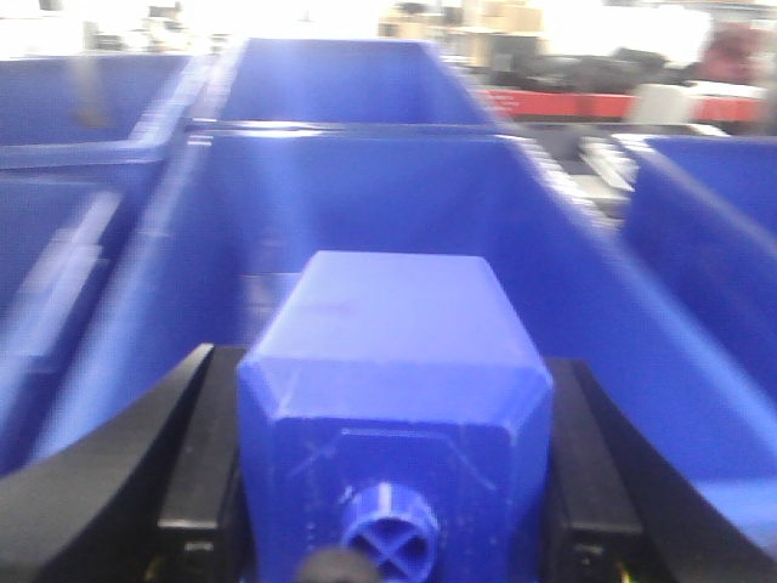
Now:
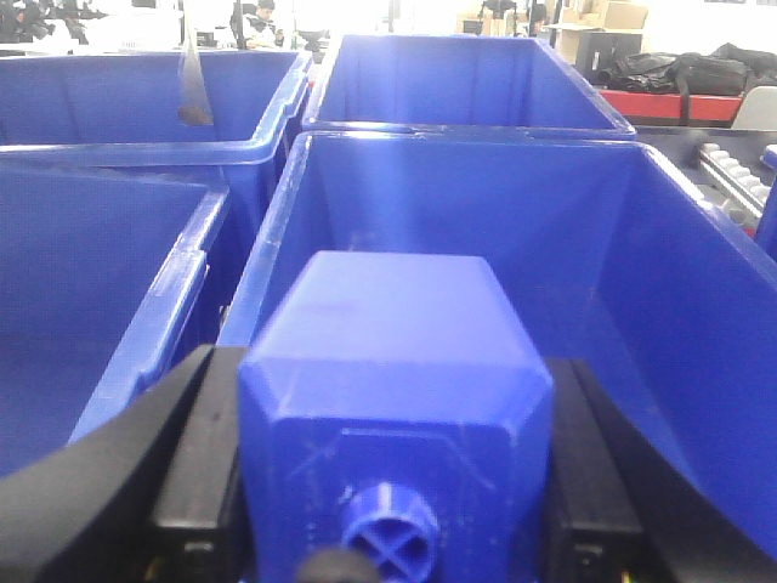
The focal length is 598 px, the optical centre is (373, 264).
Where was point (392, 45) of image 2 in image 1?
[294, 48]
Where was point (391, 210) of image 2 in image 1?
[290, 205]
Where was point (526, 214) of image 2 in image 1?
[415, 205]
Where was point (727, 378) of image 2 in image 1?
[579, 339]
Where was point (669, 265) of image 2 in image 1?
[535, 244]
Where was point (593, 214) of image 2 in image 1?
[475, 203]
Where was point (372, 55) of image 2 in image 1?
[274, 57]
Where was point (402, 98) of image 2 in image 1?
[306, 99]
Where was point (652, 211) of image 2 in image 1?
[521, 198]
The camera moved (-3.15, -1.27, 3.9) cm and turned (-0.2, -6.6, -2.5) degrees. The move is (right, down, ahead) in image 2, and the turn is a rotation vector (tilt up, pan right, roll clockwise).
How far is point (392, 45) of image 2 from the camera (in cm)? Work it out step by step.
Match in image 1: (294, 48)
Lens distortion: small
Without the rotation = (294, 48) rotated by (0.2, 6.6, 2.5) degrees = (373, 46)
Disparity in x = 373 - 392 = -19 px
Pixels from centre = 373 - 373 = 0 px
Depth = (focal length * move right - pixels from centre * move ahead) / disparity = (598 * (-3.15) - 0 * 3.9) / (-19) = (-1883.7 - 0) / (-19) = -1883.7 / (-19) = 99.1 cm
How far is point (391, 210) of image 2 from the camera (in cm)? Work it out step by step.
Match in image 1: (290, 205)
Lens distortion: small
Without the rotation = (290, 205) rotated by (0.2, 6.6, 2.5) degrees = (362, 201)
Disparity in x = 362 - 391 = -29 px
Pixels from centre = 362 - 373 = -11 px
Depth = (focal length * move right - pixels from centre * move ahead) / disparity = (598 * (-3.15) - (-11) * 3.9) / (-29) = (-1883.7 - (-42.9)) / (-29) = -1840.8 / (-29) = 63.5 cm
